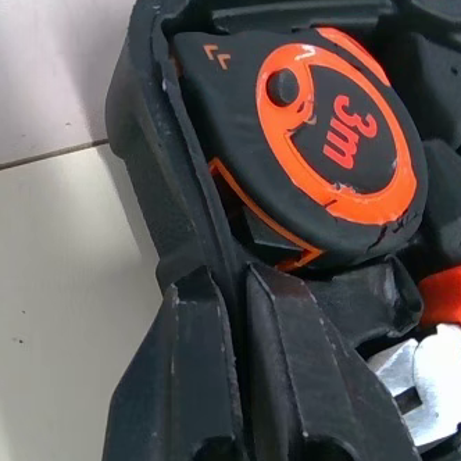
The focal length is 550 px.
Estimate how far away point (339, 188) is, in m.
0.11
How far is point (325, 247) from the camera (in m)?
0.10
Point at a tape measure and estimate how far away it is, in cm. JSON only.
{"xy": [311, 139], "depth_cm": 11.2}
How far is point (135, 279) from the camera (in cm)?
13.2
